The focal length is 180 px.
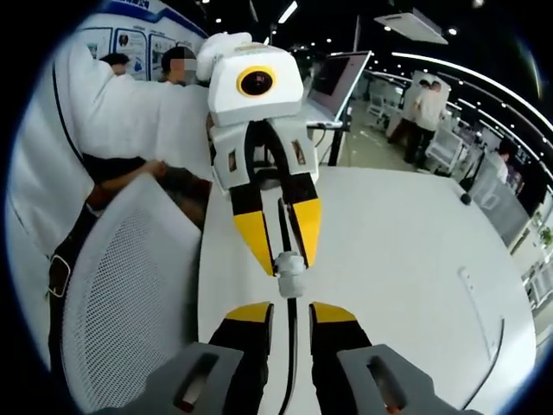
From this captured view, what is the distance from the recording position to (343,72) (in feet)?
1.330

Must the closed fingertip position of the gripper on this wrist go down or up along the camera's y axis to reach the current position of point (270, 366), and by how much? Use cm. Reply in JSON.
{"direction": "down", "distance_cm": 13.8}

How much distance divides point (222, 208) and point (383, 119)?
4333 mm

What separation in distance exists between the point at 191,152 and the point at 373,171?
22.46 inches

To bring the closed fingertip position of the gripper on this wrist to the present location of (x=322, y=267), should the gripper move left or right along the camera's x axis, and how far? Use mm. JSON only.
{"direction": "right", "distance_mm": 64}

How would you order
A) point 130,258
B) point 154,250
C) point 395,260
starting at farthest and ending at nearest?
point 395,260 > point 154,250 > point 130,258

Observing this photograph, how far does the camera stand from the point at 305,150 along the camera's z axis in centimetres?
13.8

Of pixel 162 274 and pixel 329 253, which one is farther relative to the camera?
pixel 329 253

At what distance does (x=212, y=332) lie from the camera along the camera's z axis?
0.208 m

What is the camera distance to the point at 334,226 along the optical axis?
373 mm

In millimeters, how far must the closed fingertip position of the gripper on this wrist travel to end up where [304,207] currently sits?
69

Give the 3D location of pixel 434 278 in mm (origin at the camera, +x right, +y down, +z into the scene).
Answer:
(330, 139, 282)

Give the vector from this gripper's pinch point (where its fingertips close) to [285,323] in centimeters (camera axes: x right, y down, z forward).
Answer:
(-0.1, 9.3, 10.4)

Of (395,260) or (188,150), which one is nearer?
(188,150)

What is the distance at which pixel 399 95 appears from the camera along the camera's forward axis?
11.299 feet

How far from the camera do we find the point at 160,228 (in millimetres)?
244

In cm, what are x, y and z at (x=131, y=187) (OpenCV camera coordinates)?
(-21.8, -4.1, 19.5)

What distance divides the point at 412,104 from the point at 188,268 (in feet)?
12.695

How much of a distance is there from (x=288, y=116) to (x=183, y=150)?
147mm

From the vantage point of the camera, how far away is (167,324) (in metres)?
0.188

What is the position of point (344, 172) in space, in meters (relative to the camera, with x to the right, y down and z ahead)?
(0.190, -0.134, 0.541)

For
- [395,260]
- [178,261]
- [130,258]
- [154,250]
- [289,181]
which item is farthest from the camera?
[395,260]

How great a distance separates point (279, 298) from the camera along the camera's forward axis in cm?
25.8

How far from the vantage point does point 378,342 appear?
0.204 m

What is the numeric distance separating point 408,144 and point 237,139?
3550mm

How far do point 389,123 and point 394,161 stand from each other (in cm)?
135.3

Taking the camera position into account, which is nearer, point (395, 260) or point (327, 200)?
point (395, 260)
